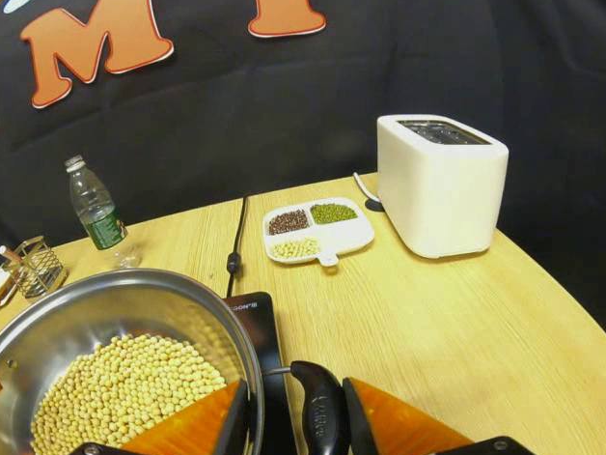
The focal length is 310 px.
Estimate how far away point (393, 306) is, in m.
0.313
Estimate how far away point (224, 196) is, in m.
0.689
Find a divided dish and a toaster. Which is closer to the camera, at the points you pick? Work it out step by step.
Divided dish: pixel (316, 234), depth ≈ 43.5 cm
Toaster: pixel (438, 181), depth ≈ 28.3 cm
Compare the depths: 28.3 < 43.5
Closer: toaster
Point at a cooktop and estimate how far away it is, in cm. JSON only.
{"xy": [256, 316], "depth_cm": 28.0}
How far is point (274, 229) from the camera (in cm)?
47.1
